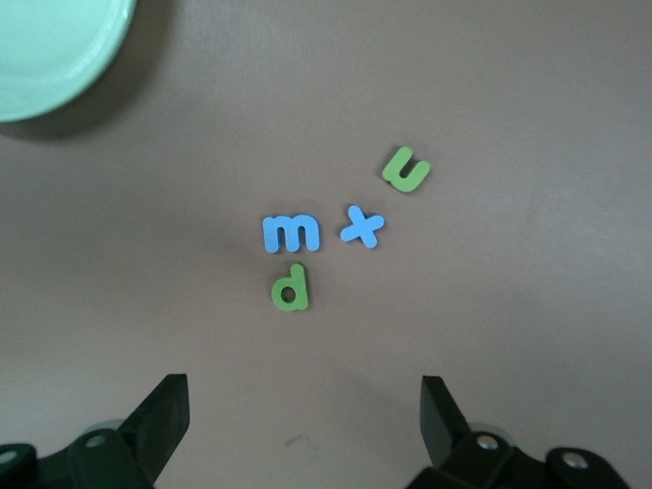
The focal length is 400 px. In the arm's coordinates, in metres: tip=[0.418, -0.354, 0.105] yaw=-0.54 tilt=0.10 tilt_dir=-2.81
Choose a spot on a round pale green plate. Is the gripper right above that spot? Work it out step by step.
Round pale green plate: pixel (57, 43)
Going straight down, the gripper lands at: (325, 310)
Gap right in the image ≈ -0.165 m
Gap up in the image ≈ 0.180 m
Image right, in the arm's axes = (cos(yaw), sin(yaw)) = (cos(-0.54), sin(-0.54)) = (0.858, -0.514)
Image up, in the arm's axes = (-sin(yaw), cos(yaw)) = (0.514, 0.858)
Move = gap right · image right + gap up · image up = -0.165 · (0.858, -0.514) + 0.180 · (0.514, 0.858) = (-0.049, 0.239) m
Target = tip + move = (0.418, -0.354) + (-0.049, 0.239) = (0.369, -0.115) m
Distance to move = √((-0.049)² + 0.239²) = 0.244 m
Lined up (within 0.02 m)? 0.244 ≥ 0.02, so no
